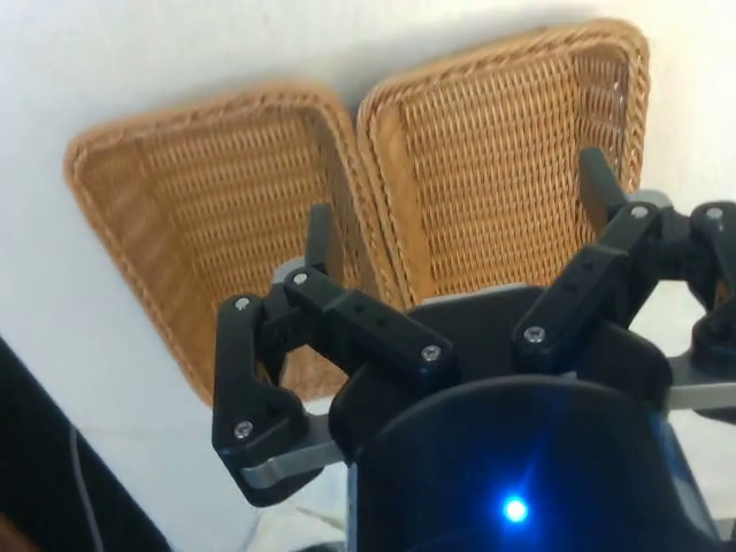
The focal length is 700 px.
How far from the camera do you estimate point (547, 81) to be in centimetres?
50.8

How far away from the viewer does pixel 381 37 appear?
1.611 feet

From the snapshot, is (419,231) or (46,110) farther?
(419,231)

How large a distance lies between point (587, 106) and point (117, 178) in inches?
13.67

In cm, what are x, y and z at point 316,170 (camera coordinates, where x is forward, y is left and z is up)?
(54.7, 4.2, 9.2)

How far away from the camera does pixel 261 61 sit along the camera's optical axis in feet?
1.632

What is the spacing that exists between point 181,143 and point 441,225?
21.9 centimetres

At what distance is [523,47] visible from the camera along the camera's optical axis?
0.441 m

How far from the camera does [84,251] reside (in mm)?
597

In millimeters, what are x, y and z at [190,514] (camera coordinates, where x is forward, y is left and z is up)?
(865, 221, -278)

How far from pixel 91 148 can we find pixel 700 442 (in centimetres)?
72.1

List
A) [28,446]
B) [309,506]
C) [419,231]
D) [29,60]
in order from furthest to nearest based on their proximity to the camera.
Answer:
[28,446] > [309,506] > [419,231] > [29,60]

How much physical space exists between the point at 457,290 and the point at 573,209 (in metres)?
0.124

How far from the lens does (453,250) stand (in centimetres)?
60.9

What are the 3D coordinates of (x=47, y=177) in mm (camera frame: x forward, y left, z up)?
(550, 251, 86)

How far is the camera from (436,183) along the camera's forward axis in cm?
56.0

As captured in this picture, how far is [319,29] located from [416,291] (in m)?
0.219

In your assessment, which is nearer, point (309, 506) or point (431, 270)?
point (431, 270)

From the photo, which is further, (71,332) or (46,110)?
(71,332)

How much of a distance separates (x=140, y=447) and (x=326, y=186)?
0.401m

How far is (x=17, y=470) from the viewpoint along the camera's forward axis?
1040 mm

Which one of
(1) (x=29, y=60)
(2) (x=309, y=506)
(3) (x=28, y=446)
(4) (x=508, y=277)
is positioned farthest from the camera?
(3) (x=28, y=446)

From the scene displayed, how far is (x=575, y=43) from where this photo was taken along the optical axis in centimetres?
44.1
